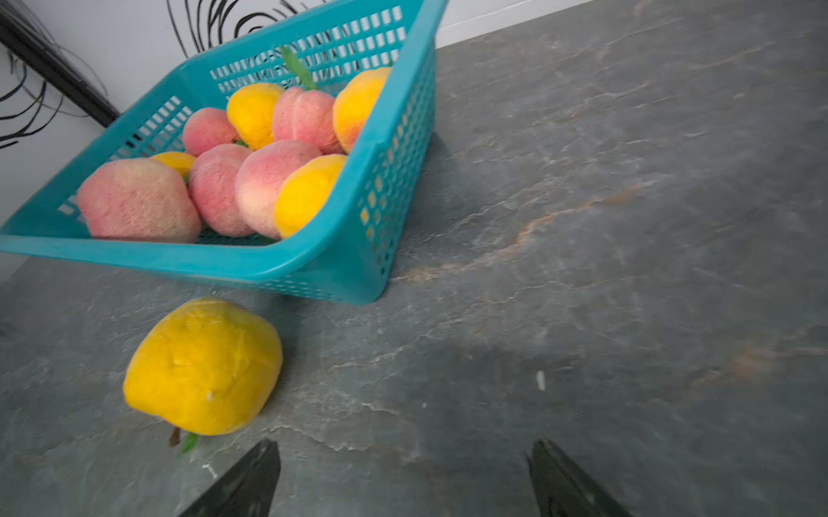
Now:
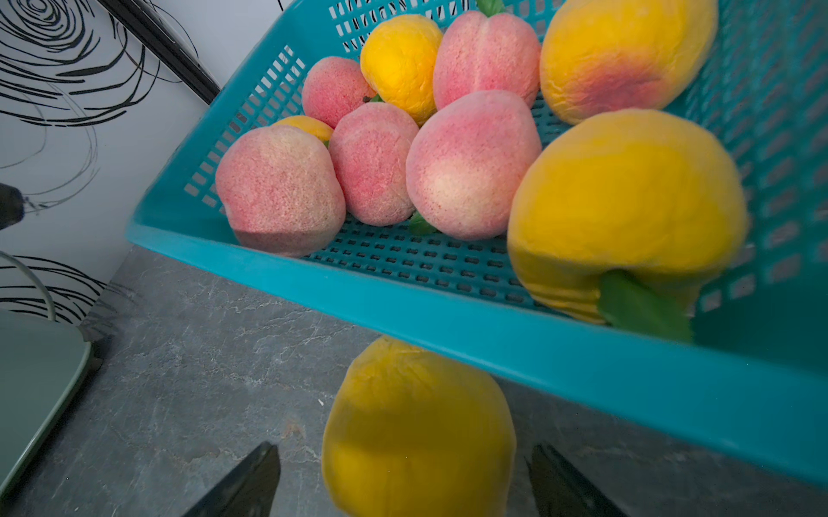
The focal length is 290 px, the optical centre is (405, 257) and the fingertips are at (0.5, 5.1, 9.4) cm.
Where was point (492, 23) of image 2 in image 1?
[304, 96]
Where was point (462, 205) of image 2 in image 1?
[262, 212]
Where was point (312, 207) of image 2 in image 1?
[160, 217]
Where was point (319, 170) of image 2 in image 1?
[168, 191]
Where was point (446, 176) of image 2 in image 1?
[247, 194]
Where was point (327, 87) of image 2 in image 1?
[201, 131]
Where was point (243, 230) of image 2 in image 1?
[98, 235]
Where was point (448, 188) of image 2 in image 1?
[250, 202]
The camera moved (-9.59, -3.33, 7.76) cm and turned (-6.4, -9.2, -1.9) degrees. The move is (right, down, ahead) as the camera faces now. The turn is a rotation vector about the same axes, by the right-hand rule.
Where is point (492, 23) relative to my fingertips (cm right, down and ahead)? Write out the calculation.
Match in image 1: (304, 96)
Lens distortion: small
With the camera's turn undone = (304, 96) rotated by (6.4, 9.2, 1.9) degrees = (355, 56)
Disparity in x = 355 − 492 = -137 px
Pixels from centre = 355 − 405 = -50 px
Depth = (focal length × move right − pixels from centre × move ahead) / disparity = (290 × (-9.59) − (-50) × 7.76) / (-137) = (-2781.1 − (-388)) / (-137) = -2393.1 / (-137) = 17.5 cm
Right of the camera ≈ 5.3 cm
Down from the camera ≈ -13.2 cm
Offset = (right, down, depth) − fingertips = (5.3, -13.2, 17.5) − (0.5, 5.1, 9.4) = (4.8, -18.3, 8.1) cm
Between the fingers? no
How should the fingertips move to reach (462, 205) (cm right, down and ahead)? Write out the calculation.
Match in image 1: (262, 212)
Lens distortion: small
With the camera's turn undone = (262, 212) rotated by (6.4, 9.2, 1.9) degrees = (315, 178)
Disparity in x = 315 − 462 = -147 px
Pixels from centre = 315 − 405 = -90 px
Depth = (focal length × move right − pixels from centre × move ahead) / disparity = (290 × (-9.59) − (-90) × 7.76) / (-147) = (-2781.1 − (-698.4)) / (-147) = -2082.7 / (-147) = 14.2 cm
Right of the camera = (x − centre x) × depth / focal length = (462 − 405) × 14.2 / 290 = 2.8 cm
Down from the camera = (y − centre y) × depth / focal length = (205 − 257) × 14.2 / 290 = -2.5 cm
Offset = (right, down, depth) − fingertips = (2.8, -2.5, 14.2) − (0.5, 5.1, 9.4) = (2.3, -7.6, 4.8) cm
Between the fingers? no
